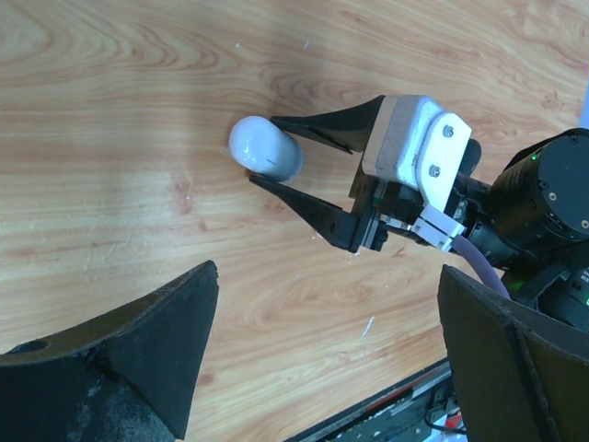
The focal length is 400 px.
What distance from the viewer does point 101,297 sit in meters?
0.29

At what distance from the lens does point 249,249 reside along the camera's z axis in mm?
354

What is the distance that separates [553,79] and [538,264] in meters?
0.54

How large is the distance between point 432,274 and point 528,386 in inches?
19.32

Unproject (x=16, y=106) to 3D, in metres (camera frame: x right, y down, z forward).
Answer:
(-0.156, -0.064, 0.237)

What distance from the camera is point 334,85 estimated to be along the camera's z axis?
362 millimetres

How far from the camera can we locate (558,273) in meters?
0.23

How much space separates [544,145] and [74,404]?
0.23 metres

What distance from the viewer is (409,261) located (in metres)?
0.50

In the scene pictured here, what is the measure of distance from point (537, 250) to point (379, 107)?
13.0 centimetres

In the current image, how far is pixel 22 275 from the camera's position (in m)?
0.26

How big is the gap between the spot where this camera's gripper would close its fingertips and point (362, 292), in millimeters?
326

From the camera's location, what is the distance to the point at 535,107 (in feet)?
1.99

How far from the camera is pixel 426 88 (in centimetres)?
43.8

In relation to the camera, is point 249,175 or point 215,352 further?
point 215,352

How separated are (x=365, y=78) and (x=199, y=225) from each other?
21.1cm

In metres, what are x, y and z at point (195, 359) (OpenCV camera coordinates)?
(-0.030, 0.043, 0.125)

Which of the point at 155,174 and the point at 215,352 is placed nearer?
the point at 155,174

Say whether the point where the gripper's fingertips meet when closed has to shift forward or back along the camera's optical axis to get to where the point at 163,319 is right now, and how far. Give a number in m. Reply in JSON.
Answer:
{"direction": "back", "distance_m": 0.047}

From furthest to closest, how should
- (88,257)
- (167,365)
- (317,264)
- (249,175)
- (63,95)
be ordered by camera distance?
(317,264), (249,175), (88,257), (63,95), (167,365)

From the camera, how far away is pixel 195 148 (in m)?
0.30

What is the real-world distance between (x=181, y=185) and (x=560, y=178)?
247 millimetres

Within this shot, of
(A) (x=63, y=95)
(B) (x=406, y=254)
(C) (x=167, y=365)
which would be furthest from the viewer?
(B) (x=406, y=254)

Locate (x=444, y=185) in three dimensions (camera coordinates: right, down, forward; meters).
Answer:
(0.075, -0.018, 0.193)

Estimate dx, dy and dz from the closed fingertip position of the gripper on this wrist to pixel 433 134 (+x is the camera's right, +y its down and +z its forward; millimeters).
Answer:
(52, -59, 30)

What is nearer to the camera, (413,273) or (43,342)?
(43,342)

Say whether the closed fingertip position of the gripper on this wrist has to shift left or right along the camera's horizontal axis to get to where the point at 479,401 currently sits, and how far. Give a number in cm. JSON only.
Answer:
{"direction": "right", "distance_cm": 3.6}
